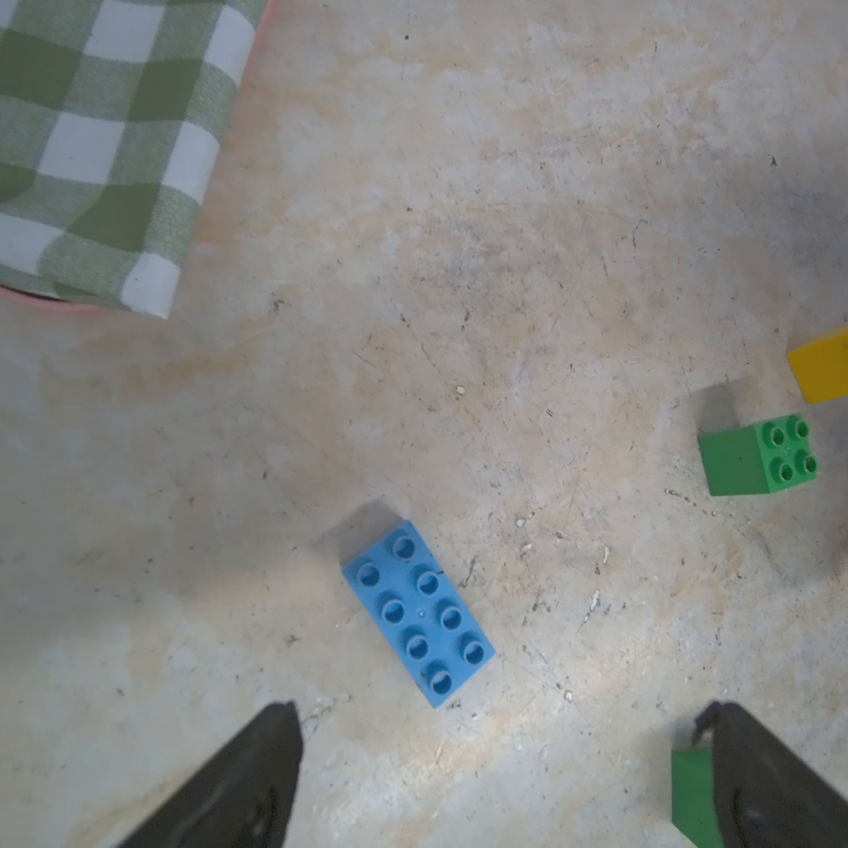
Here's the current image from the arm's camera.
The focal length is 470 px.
How far forward must the end effector still travel before its fingertips draw level with the dark blue brick located at x=395, y=575? A rough figure will do.
=> Close to 3 inches.
In which lateral direction, left or right, does the dark blue brick located at x=395, y=575 sit relative to the gripper?
=> Left, judging by the image.
